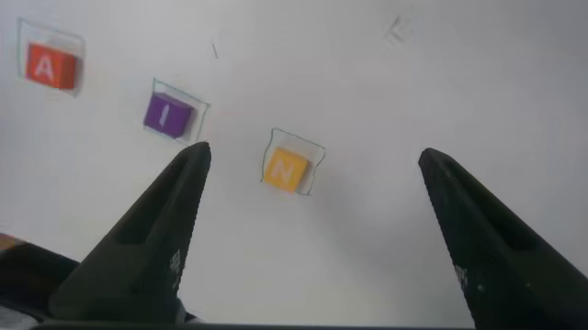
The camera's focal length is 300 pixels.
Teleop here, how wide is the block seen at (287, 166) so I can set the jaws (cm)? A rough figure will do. 3 cm.
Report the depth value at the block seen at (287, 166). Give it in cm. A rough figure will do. 25 cm.
